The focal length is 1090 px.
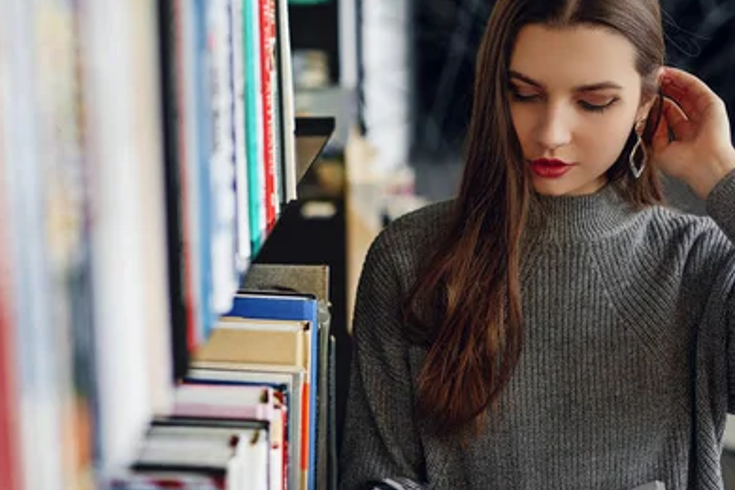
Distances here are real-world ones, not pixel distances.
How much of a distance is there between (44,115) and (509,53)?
0.80 m

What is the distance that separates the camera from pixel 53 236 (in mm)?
314

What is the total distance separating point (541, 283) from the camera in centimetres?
113

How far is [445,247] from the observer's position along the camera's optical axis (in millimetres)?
1118

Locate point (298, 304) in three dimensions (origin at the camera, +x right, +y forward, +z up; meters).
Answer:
(-0.06, 0.88, -0.05)

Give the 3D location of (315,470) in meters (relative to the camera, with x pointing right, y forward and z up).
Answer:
(-0.05, 0.94, -0.20)

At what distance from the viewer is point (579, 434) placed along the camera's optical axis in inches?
43.4

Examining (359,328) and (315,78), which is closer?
(359,328)

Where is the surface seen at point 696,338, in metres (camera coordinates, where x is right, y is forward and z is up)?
(0.34, 1.11, -0.10)

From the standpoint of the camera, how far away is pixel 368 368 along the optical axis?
112cm

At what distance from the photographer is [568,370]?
1.11 metres

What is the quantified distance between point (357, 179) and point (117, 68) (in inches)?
82.6

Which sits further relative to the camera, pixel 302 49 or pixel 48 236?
pixel 302 49

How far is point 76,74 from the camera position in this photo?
330 millimetres

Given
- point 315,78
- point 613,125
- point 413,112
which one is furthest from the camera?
point 413,112

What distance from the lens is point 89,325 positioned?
1.12 ft

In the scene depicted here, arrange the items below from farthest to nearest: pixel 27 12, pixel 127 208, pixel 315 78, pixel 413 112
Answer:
pixel 413 112
pixel 315 78
pixel 127 208
pixel 27 12

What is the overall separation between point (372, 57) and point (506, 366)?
12.2 feet

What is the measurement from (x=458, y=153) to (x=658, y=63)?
3771mm

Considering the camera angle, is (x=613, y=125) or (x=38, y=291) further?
(x=613, y=125)

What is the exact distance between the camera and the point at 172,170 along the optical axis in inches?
17.3

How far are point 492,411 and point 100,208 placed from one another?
2.62 feet

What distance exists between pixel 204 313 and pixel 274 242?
3.72 feet
